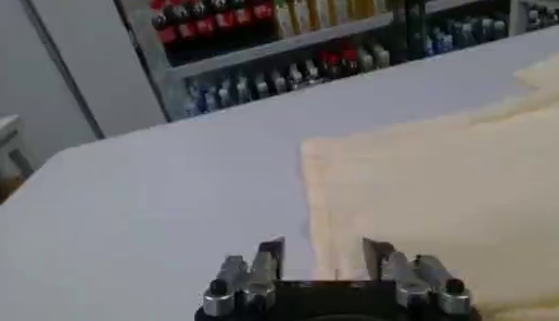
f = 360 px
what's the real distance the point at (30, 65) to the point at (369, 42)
1.75 m
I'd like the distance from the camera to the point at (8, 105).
2.05 m
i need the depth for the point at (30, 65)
1.96 m
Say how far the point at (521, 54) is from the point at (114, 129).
2.08 m
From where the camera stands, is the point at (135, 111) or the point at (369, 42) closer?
the point at (369, 42)
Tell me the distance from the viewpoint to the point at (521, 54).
0.57 m
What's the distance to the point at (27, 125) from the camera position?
2.11 m
